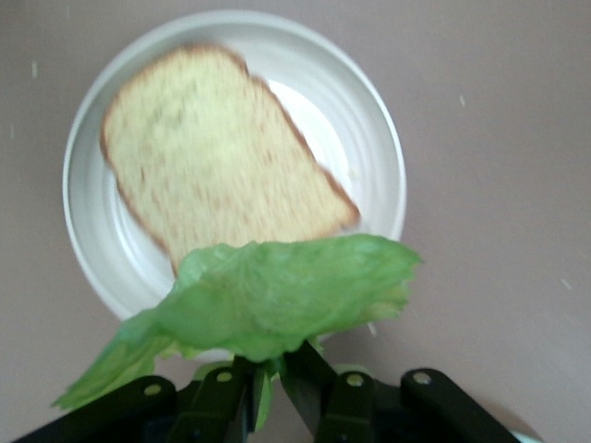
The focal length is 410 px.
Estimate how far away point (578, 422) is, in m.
0.26
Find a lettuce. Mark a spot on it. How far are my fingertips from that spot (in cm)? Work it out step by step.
Where the fingertips would meet: at (280, 348), depth: about 16.4 cm
Lettuce: at (252, 301), depth: about 14.9 cm
Ahead = object depth - fingertip depth = 14.9 - 16.4 = -1.5 cm
Right of the fingertips: about -0.9 cm
Down from the fingertips: about -2.3 cm
Straight-line distance = sqrt(ahead^2 + right^2 + down^2) = sqrt((-1.5)^2 + (-0.9)^2 + (-2.3)^2) = 2.9 cm
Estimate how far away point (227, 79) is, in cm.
23.4
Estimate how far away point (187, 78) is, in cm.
23.4
